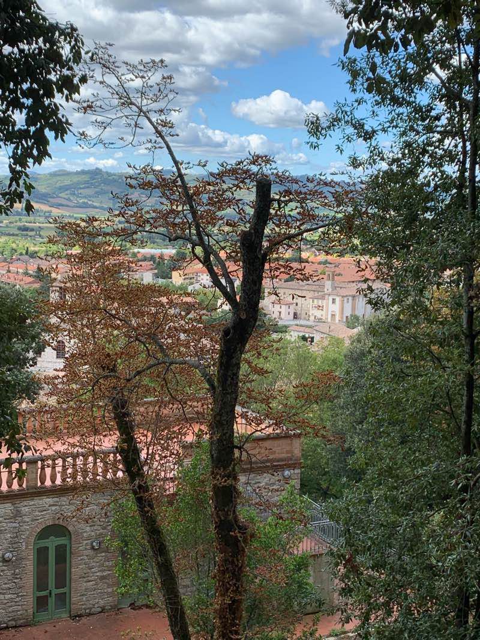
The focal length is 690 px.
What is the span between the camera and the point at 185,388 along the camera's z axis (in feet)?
31.7

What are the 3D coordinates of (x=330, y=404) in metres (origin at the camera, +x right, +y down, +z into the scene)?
(3.63, 3.39, 27.56)

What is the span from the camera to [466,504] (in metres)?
6.04

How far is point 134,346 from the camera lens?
31.1 feet

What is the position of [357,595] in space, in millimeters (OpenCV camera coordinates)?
(1243, 2906, 7285)

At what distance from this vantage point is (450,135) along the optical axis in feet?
26.3

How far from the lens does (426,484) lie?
712 cm

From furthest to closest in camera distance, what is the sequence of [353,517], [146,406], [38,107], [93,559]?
[93,559] → [146,406] → [353,517] → [38,107]

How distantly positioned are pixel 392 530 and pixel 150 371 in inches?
156

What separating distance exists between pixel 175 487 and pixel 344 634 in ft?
12.9

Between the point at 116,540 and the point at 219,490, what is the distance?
7131 millimetres

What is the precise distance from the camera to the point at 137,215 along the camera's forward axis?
7688mm

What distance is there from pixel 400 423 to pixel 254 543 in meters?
3.09

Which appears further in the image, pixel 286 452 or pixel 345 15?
pixel 286 452

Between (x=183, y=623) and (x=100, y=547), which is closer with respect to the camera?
(x=183, y=623)

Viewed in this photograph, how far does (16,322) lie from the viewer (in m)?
6.57

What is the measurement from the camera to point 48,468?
13.9m

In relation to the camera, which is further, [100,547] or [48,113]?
[100,547]

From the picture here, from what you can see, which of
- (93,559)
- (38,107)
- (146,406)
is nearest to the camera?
(38,107)

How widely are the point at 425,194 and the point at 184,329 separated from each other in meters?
3.29

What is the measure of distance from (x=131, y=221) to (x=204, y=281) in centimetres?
4012

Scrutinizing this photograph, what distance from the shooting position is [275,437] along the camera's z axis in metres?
14.7

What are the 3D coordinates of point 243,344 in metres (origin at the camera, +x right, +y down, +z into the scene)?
(0.04, 0.25, 6.97)
